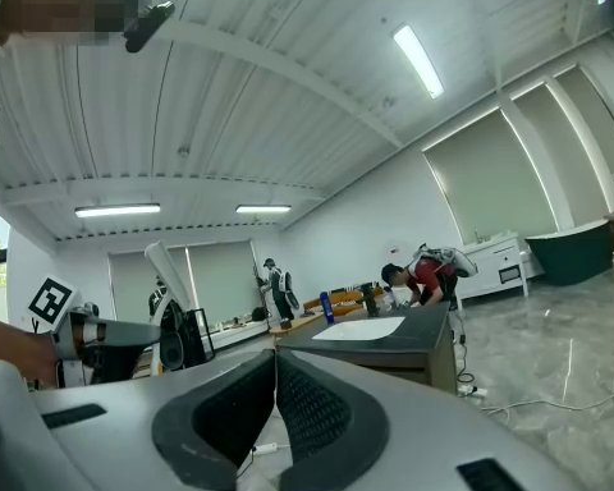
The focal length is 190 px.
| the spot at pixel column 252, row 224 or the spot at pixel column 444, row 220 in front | the spot at pixel column 444, row 220 |
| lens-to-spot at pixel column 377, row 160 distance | 3.53 m |
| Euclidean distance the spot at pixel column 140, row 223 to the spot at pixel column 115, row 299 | 1.73 m |
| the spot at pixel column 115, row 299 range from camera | 2.73 m |
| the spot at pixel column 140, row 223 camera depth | 3.01 m |
